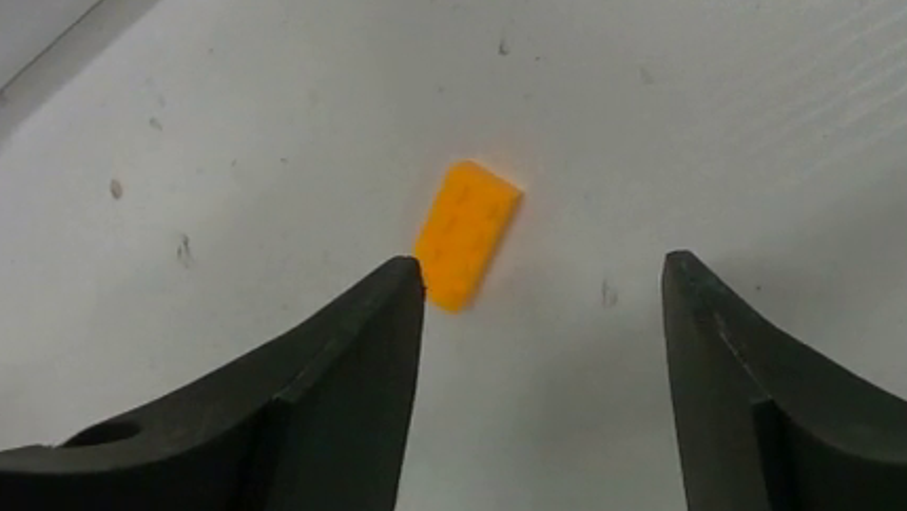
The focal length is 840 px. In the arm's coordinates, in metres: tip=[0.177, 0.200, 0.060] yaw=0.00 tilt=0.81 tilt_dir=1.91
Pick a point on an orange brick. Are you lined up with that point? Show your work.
Orange brick: pixel (475, 201)
Where the gripper would land, going straight down: (610, 228)
Error right in the picture ~ -0.030 m
Error up in the picture ~ 0.006 m
Picture right, in the arm's axes = (cos(yaw), sin(yaw)) = (cos(0.00), sin(0.00)) = (1.000, 0.000)
Picture up, in the arm's axes = (-sin(yaw), cos(yaw)) = (0.000, 1.000)
Move = error right * picture right + error up * picture up = -0.030 * (1.000, 0.000) + 0.006 * (0.000, 1.000) = (-0.030, 0.006) m
Target = tip + move = (0.177, 0.200) + (-0.030, 0.006) = (0.147, 0.206) m
Length of the move = sqrt((-0.030)**2 + 0.006**2) = 0.031 m
Lined up (within 0.02 m)? 0.031 >= 0.02, so no
